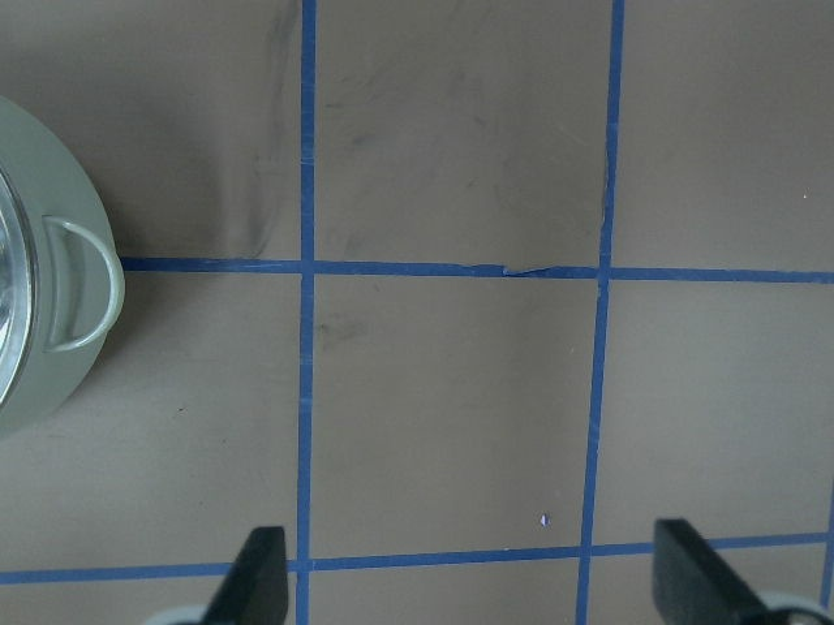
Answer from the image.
In the plane perpendicular to the gripper's axis, the tool must move to align with the lid seen at column 16, row 246 by 0.215 m to the left and 0.078 m up.
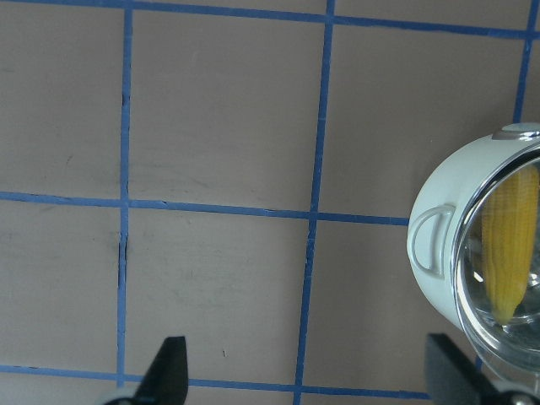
In the plane perpendicular to the gripper's axis, the tool must move to align with the corn seen at column 510, row 208 by 0.234 m to the right and 0.027 m up.
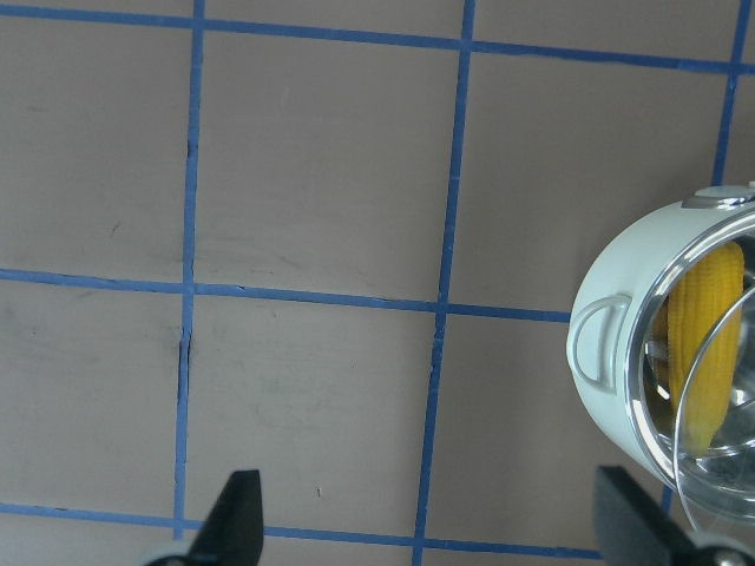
In the plane perpendicular to the gripper's axis, the tool must move to align with the corn seen at column 709, row 288 by 0.240 m to the right and 0.027 m up.
